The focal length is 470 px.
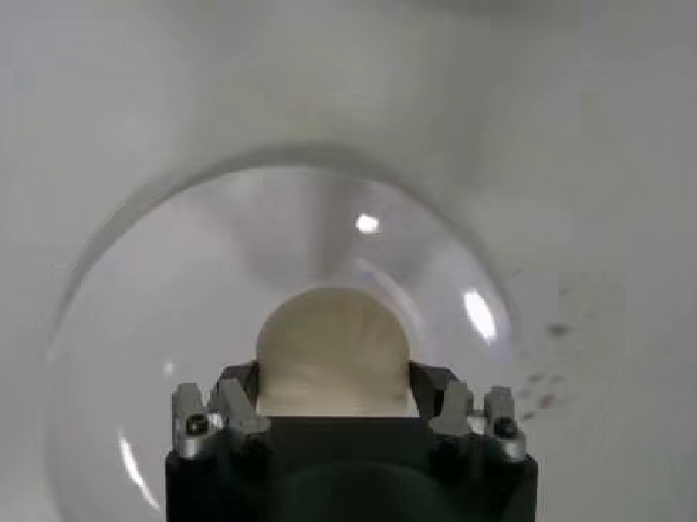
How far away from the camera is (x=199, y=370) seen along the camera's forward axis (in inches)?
12.17

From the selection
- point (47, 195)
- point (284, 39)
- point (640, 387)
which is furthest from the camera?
point (640, 387)

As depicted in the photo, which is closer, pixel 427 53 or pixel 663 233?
pixel 427 53

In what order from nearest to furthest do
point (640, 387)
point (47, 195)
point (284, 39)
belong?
point (47, 195), point (284, 39), point (640, 387)

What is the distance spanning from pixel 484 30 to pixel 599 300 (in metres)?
0.23

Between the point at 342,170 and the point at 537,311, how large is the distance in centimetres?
18.7

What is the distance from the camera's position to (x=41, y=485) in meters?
0.29

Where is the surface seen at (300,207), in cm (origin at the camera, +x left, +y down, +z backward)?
(3.3, -3.5, -30.9)

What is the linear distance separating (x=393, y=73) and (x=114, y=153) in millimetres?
204

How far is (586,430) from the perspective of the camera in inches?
15.09

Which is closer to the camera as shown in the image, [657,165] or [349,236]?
[349,236]

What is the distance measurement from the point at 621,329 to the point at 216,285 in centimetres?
32.0

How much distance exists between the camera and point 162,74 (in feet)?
1.00

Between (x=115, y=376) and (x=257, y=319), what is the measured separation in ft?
0.33

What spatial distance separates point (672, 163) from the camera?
0.40 metres

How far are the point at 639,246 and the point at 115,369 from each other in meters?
0.41

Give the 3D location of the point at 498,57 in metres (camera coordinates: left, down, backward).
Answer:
(-0.113, -0.154, -0.360)

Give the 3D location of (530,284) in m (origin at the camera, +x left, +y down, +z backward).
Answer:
(-0.139, 0.018, -0.370)

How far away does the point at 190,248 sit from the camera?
11.66 inches

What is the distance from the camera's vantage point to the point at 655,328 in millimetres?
396

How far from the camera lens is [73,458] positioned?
0.28 metres

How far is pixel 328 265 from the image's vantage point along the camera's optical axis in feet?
1.07
